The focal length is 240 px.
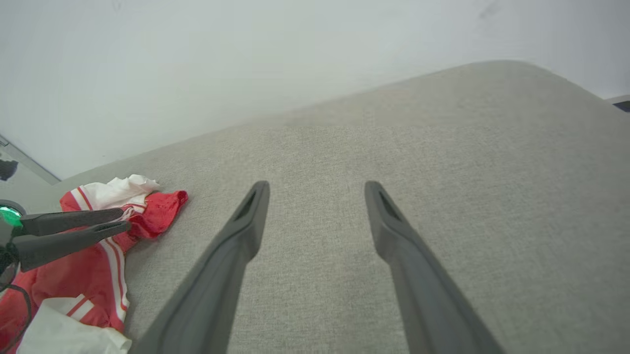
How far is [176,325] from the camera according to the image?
0.05 metres

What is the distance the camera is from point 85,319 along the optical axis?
199 millimetres

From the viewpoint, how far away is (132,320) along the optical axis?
0.706ft

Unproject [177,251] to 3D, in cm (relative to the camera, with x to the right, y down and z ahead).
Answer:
(-14.4, 8.3, 25.4)

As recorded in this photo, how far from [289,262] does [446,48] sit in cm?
58.6

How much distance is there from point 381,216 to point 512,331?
0.14 meters

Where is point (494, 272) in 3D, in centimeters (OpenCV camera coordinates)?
(12.7, 6.9, 16.4)

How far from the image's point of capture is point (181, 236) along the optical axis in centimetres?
26.7

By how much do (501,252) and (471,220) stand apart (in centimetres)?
3.1

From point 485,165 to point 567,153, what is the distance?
74 millimetres

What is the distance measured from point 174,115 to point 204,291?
72.4cm

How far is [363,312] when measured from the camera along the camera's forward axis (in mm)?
170

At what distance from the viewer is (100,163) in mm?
788

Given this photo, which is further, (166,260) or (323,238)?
(166,260)

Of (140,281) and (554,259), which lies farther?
(140,281)

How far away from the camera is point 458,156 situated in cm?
24.5

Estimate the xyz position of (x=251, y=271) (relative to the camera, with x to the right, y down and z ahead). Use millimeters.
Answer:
(-55, 87, 214)

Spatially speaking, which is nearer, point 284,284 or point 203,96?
point 284,284

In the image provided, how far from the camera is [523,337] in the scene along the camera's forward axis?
0.14 m

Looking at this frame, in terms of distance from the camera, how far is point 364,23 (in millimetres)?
506

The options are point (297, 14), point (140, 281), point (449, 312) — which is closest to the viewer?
point (449, 312)

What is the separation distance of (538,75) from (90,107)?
99.2 cm

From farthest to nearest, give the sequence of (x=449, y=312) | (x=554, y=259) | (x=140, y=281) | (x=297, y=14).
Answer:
(x=297, y=14)
(x=140, y=281)
(x=554, y=259)
(x=449, y=312)
